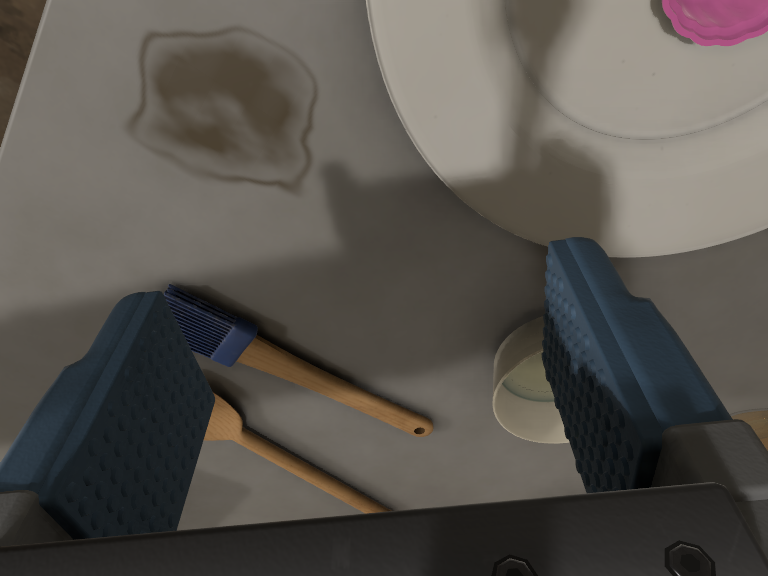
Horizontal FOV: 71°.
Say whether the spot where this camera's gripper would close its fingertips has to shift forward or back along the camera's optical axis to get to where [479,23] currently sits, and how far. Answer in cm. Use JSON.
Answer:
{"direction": "forward", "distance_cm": 8.7}

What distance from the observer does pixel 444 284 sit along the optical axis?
322mm

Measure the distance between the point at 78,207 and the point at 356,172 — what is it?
148mm

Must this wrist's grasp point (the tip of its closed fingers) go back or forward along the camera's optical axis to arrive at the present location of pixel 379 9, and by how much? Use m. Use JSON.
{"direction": "forward", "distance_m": 0.077}

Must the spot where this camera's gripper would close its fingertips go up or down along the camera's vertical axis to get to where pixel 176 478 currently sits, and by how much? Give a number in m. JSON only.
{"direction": "down", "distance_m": 0.032}

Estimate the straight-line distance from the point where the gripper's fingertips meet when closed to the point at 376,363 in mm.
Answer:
234

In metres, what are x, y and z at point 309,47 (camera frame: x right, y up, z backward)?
(-0.033, 0.106, -0.239)

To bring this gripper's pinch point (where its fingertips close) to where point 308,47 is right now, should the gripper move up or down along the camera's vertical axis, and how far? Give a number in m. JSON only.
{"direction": "up", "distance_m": 0.115}

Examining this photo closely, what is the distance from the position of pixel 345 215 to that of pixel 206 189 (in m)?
0.073

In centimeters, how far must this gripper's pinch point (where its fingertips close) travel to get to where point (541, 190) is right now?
16.2

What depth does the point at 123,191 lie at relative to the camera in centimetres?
28.0

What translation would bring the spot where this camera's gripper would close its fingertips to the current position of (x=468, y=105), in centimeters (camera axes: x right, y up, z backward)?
(4.1, 8.8, -10.4)

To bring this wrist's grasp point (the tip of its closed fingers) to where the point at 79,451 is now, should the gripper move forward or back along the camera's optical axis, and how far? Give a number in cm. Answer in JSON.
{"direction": "back", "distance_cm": 4.2}

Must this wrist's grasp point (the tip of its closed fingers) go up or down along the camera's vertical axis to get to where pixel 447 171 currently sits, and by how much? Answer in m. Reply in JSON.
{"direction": "up", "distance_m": 0.063}

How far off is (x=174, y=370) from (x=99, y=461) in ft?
0.107

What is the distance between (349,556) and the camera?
61 millimetres

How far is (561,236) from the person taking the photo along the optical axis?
273mm

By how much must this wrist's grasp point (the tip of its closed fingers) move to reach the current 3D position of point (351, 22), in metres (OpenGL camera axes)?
(-0.009, 0.124, -0.102)

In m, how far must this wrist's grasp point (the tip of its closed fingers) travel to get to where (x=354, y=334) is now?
0.216

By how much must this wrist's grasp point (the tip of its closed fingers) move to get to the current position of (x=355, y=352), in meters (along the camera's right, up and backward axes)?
(-0.014, -0.033, -0.224)
